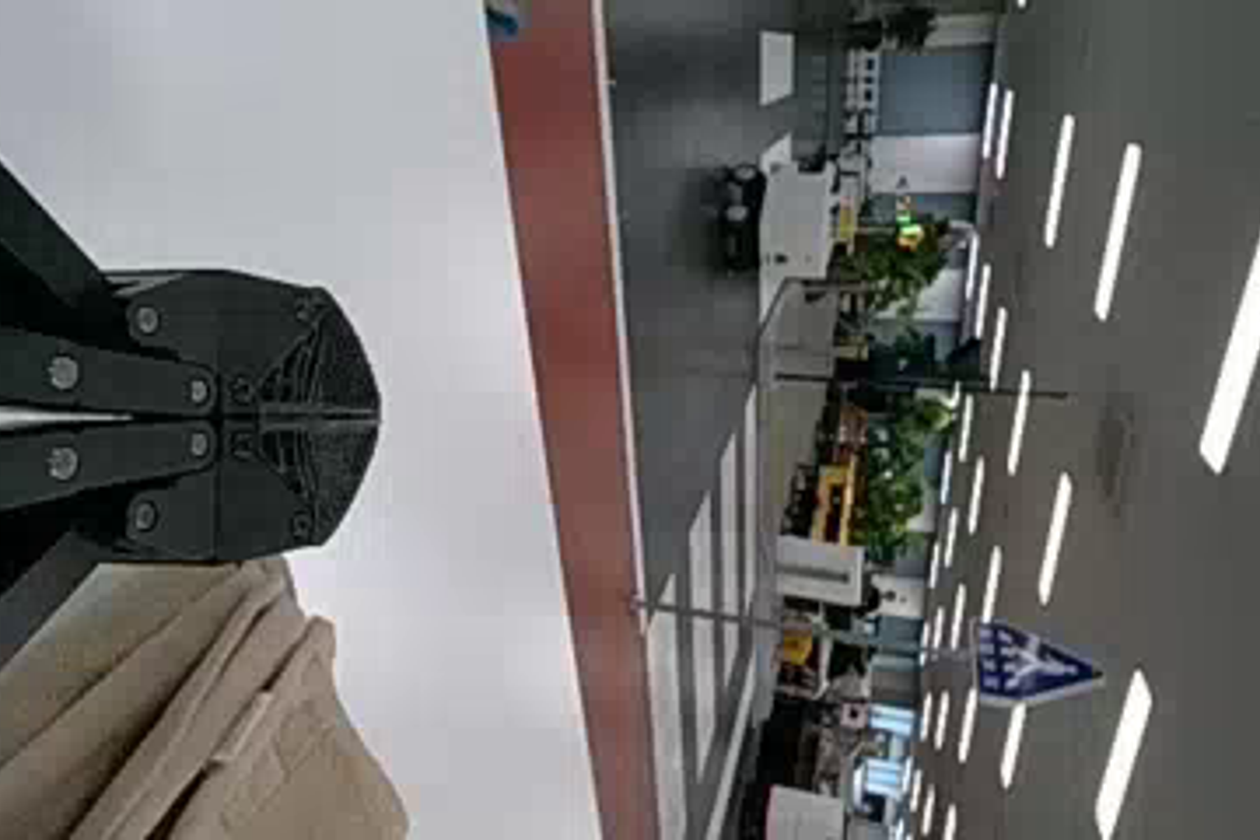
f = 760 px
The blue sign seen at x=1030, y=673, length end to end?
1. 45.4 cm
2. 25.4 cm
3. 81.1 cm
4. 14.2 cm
1. 45.4 cm
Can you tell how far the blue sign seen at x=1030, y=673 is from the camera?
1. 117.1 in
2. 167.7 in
1. 117.1 in
